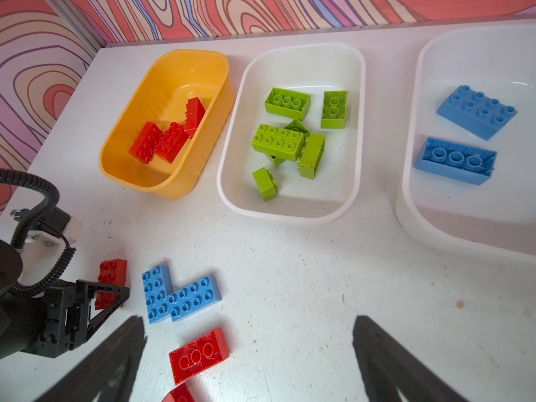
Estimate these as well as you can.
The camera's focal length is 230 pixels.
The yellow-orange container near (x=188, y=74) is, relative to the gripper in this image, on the left.
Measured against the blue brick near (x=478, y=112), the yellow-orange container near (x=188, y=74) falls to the left in the image.
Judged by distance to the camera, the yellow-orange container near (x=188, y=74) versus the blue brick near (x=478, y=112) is farther.
